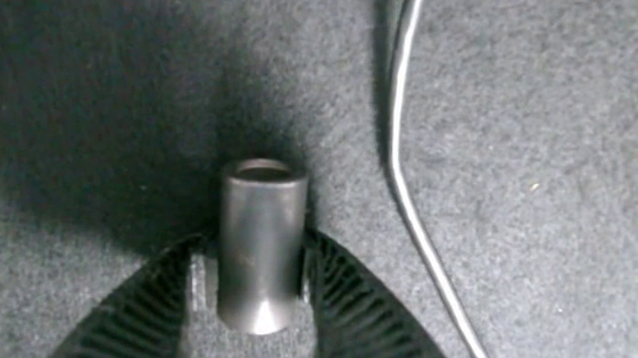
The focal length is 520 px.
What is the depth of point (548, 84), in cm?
11.5
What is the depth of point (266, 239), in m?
0.106
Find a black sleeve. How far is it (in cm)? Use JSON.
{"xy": [263, 241], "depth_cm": 10.6}
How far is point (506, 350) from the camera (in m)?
0.134
